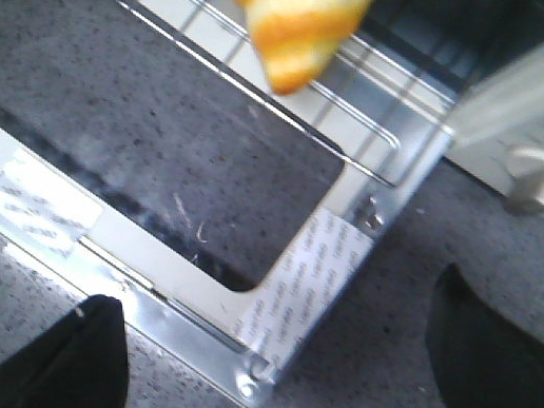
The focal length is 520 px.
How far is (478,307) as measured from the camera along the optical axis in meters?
0.101

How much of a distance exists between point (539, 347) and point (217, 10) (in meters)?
0.209

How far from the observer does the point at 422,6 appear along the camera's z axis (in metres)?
0.255

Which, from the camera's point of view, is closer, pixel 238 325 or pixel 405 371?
pixel 238 325

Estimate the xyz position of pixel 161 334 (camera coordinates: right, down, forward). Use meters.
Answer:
(-0.050, 0.059, 0.238)

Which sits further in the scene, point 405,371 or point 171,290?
point 405,371

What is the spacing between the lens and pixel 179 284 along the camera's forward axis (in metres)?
0.240

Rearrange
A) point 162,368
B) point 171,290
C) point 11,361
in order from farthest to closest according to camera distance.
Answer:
1. point 162,368
2. point 171,290
3. point 11,361

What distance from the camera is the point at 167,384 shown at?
269mm

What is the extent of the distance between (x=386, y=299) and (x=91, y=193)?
16.1 cm

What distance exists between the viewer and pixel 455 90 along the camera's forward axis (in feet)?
0.817

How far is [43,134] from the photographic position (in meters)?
0.272

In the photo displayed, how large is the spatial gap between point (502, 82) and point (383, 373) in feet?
0.523

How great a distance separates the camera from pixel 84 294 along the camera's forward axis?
9.33 inches

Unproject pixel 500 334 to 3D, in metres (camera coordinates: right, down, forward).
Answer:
(0.039, 0.022, 0.090)

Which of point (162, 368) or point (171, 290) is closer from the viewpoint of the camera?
point (171, 290)

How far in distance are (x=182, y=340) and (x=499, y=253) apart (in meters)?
0.177

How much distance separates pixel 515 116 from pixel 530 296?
13.9 cm

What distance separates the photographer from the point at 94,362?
99 mm

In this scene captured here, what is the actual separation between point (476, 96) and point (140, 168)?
0.549 feet

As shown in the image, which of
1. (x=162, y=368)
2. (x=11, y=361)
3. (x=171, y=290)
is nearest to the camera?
(x=11, y=361)

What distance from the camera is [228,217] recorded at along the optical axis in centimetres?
27.7

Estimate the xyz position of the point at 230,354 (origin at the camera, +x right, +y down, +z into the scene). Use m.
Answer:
(-0.019, 0.068, 0.239)
